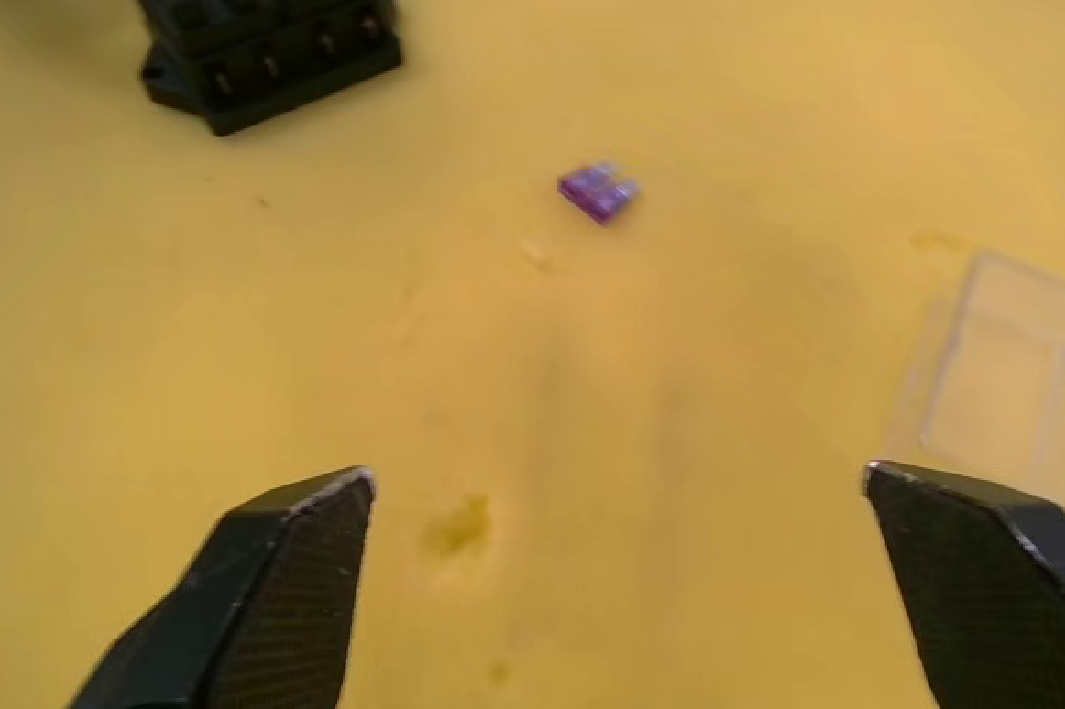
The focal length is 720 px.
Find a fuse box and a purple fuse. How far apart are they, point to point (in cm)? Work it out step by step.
Fuse box: pixel (270, 52), depth: about 20.6 cm
Purple fuse: pixel (596, 191), depth: about 20.9 cm
Gap across the image: about 10.3 cm
Depth gap = 20.9 - 20.6 = 0.3 cm
Distance = sqrt(gap across the image^2 + depth gap^2) = sqrt(10.3^2 + 0.3^2) = 10.3 cm
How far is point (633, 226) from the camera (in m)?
0.208
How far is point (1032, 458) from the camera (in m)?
0.173
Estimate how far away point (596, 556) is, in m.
0.163
